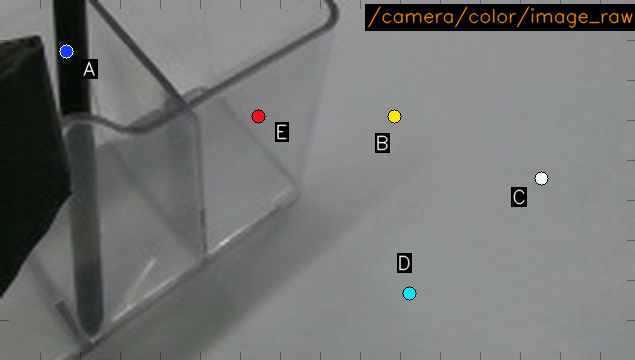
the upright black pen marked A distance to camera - 5.9 in.
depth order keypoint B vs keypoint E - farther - Keypoint B.
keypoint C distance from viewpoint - 9.3 in.
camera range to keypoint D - 8.2 in.
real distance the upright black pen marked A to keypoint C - 6.7 in.
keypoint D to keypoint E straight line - 3.4 in.
